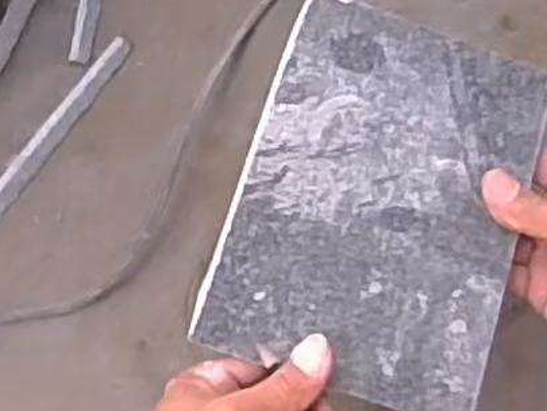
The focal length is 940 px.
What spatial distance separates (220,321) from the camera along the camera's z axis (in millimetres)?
523

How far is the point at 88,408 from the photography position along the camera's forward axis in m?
0.698

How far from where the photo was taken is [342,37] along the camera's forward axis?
56.2 cm

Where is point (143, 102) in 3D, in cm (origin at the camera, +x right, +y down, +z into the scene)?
(-9.7, -7.8, 70.5)

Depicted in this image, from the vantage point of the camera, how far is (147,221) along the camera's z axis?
0.683m

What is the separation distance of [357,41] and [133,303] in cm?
27.1

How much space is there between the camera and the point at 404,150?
1.833ft

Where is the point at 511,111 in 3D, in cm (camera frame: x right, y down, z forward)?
(14.5, -5.7, 57.6)

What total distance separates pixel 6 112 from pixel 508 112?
369 mm

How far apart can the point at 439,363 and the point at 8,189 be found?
34.1 cm

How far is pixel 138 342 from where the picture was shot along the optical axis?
707 millimetres

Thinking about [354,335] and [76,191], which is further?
[76,191]

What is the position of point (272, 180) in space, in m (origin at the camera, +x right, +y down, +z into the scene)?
(-0.001, -0.014, 0.540)

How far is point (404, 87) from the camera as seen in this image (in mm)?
564

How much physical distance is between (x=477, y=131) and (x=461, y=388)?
0.152 metres

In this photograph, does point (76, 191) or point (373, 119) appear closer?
point (373, 119)

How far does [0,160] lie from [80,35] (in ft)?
0.364

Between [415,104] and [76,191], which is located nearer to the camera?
[415,104]

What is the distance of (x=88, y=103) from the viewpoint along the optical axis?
705mm

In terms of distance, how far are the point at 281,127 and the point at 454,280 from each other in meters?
0.134

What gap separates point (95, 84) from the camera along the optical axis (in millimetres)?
705
